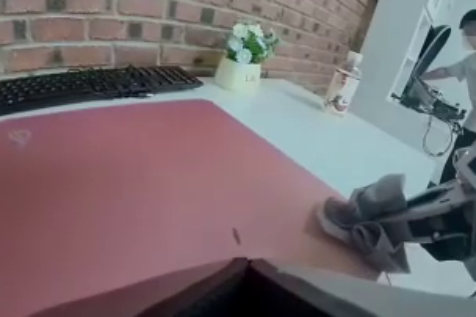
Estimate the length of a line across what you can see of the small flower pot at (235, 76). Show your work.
Real span ≈ 11.2 cm
Opposite edges: (217, 71), (258, 80)
Span in pixels = √((258 - 217)² + (80 - 71)²) = 42 px
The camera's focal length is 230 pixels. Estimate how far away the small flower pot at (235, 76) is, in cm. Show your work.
Distance = focal length · real span / span in pixels = 230 · 11.2 / 42 = 61.3 cm
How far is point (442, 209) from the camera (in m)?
0.17
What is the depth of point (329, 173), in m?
0.36
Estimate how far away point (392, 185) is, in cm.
24.2
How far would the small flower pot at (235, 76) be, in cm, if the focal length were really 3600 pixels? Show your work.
Distance = focal length · real span / span in pixels = 3600 · 11.2 / 42 = 960.0 cm
